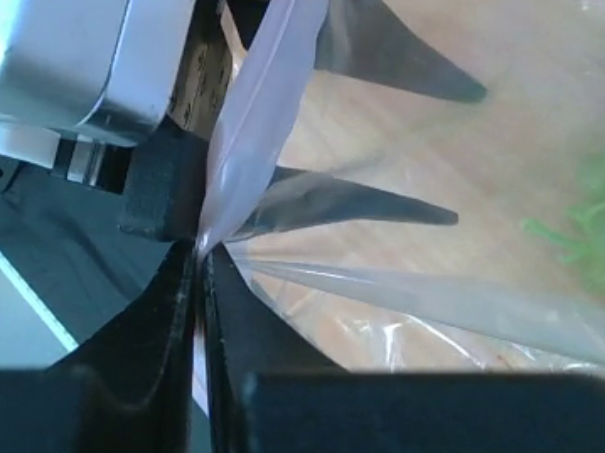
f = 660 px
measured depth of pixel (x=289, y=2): 13.3 centimeters
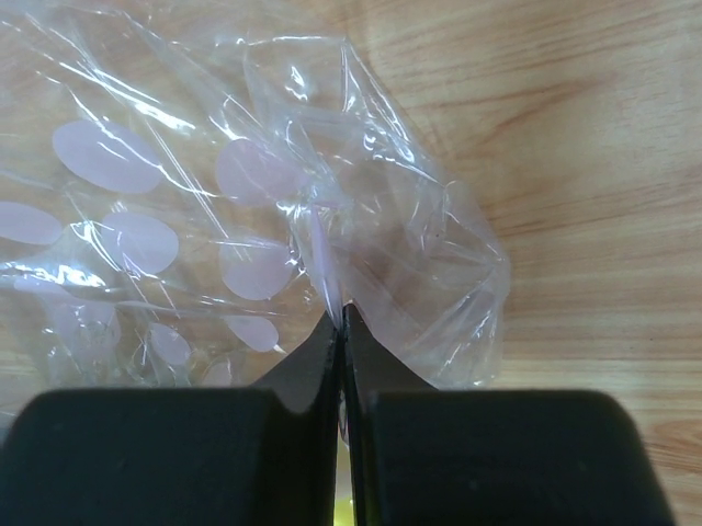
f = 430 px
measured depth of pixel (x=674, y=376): 12.3 centimeters
